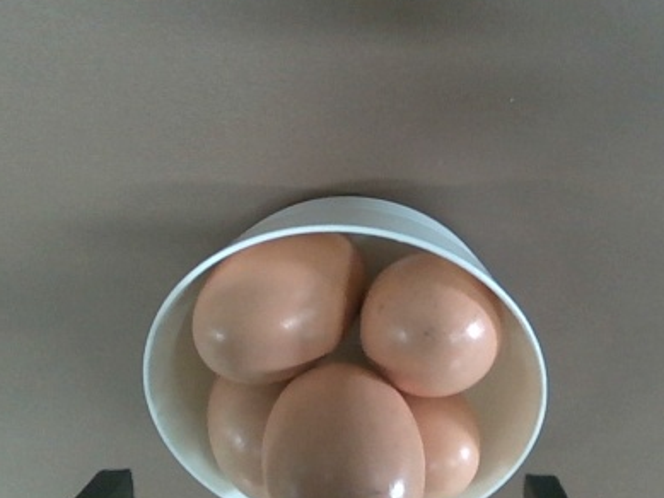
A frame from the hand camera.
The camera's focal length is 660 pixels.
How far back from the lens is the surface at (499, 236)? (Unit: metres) around 0.21 metres
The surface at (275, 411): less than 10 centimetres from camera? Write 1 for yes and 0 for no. 0
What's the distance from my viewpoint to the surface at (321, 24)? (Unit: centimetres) around 19 centimetres
